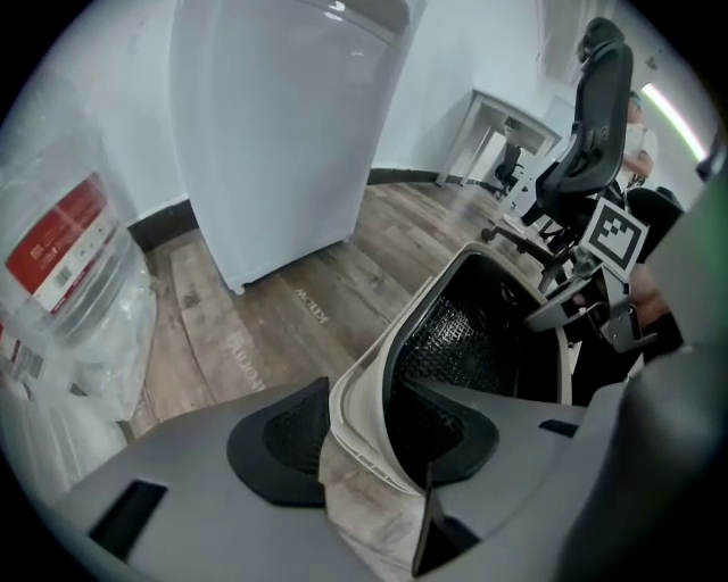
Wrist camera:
[request] From this vantage point, how far off is the point at (221, 380)? Use mm. Roughly is fine.
[reply] 189 mm.
[request] What distance is the point at (328, 318) from the camera at? Use mm. Roughly is fine.
[reply] 294 mm.
[request] What's the depth to the point at (299, 279)? Use mm. Roughly is fine.
[reply] 327 mm.
[request] What's the distance to the point at (443, 241) from the camera position? Use mm. Roughly is fine.
[reply] 581 mm.
[request] The point at (439, 206) or the point at (263, 405): which one is nearer the camera?
[reply] The point at (263, 405).
[request] Could you estimate how far the point at (471, 240) is from the camera? Use mm. Roughly is fine.
[reply] 675 mm.
